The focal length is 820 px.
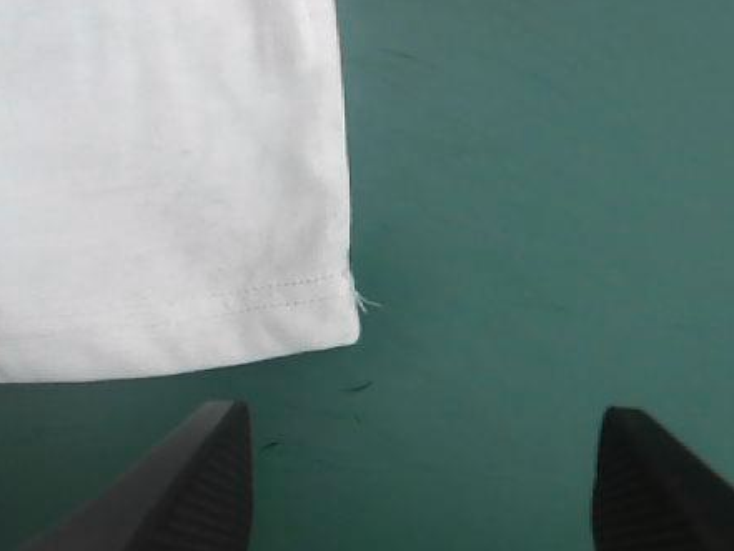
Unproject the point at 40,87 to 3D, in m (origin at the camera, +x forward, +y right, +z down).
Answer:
(0.227, -0.088, -0.051)

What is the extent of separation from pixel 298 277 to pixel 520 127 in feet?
0.271

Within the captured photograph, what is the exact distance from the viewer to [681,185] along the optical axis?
261 mm

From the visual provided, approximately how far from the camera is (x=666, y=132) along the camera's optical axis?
259 millimetres

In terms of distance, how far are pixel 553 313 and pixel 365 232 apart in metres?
0.066

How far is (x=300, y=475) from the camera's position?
25.1cm

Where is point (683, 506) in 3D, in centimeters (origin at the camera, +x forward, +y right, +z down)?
(8.9, 3.5, 2.5)

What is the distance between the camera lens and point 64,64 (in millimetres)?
228

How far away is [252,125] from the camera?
0.234m

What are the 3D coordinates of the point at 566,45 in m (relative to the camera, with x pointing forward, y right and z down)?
(0.252, 0.062, -0.072)

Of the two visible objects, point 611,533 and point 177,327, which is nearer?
point 611,533

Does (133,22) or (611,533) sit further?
(133,22)

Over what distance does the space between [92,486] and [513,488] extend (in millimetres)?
126

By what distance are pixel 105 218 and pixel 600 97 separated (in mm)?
152

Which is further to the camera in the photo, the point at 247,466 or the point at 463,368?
the point at 463,368

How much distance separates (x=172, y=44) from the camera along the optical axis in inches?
8.95

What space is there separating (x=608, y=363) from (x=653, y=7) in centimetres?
11.5

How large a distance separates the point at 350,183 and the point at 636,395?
11.5 cm

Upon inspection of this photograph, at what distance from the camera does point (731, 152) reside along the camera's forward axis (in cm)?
26.2

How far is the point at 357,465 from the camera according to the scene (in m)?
0.253

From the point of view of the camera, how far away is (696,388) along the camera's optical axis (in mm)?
266
